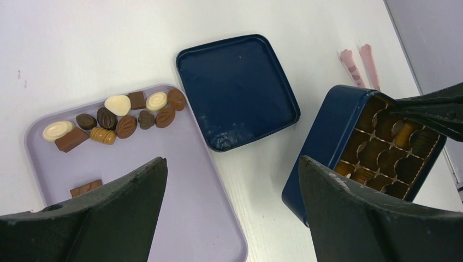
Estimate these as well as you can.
For the dark blue lid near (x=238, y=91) and the lilac tray near (x=198, y=234), which is closer to the gripper's fingertips? Format: JSON
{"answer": "lilac tray"}
Straight-line from the fingertips, is the brown bar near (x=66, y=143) further than 10 cm away? Format: JSON
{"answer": true}
